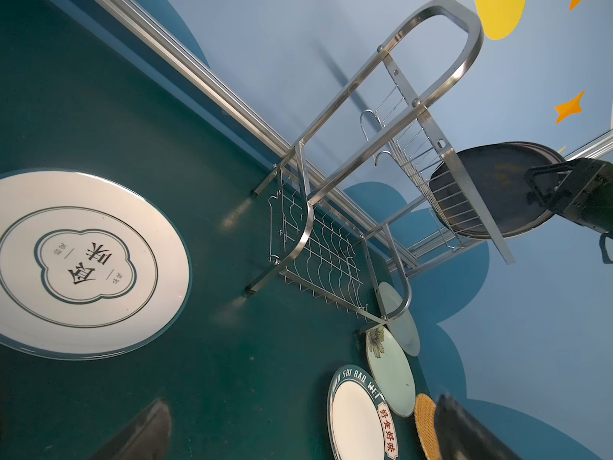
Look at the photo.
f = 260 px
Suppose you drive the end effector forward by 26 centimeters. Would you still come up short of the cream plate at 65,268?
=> No
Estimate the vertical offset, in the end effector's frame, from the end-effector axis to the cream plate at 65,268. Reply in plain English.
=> For the arm to point straight at the cream plate at 65,268, its up/down shift in the tool frame is 0.037 meters down.
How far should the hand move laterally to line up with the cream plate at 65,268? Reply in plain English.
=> Laterally, the cream plate at 65,268 lies away from the gripper tips by 0.230 meters to the left.
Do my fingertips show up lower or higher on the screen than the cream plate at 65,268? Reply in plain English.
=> The fingertips are lower in the photo.
